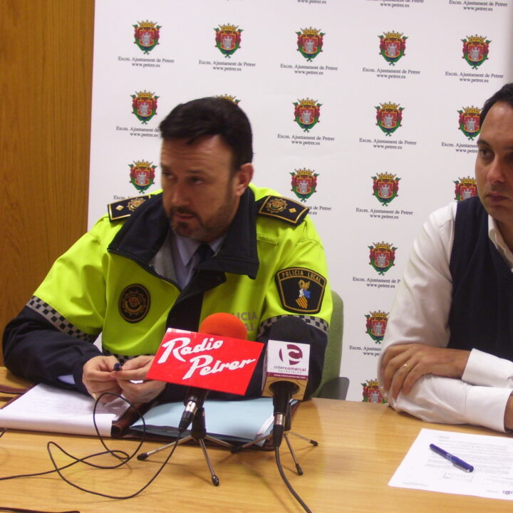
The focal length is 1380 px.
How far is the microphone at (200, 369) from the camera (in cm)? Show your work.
Edge pixels: (148, 378), (242, 321)
Actual size parallel to the image plane ~ 18.1 cm
Size in pixels = sqrt((242 - 148)**2 + (378 - 321)**2) = 110 px
Depth = focal length * actual size / size in pixels = 1380 * 18.1 / 110 = 227.1 cm
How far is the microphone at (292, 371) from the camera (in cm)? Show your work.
Edge pixels: (292, 316), (286, 430)
Actual size parallel to the image plane ~ 19.0 cm
Size in pixels = sqrt((292 - 286)**2 + (430 - 316)**2) = 114 px
Depth = focal length * actual size / size in pixels = 1380 * 19.0 / 114 = 230.0 cm
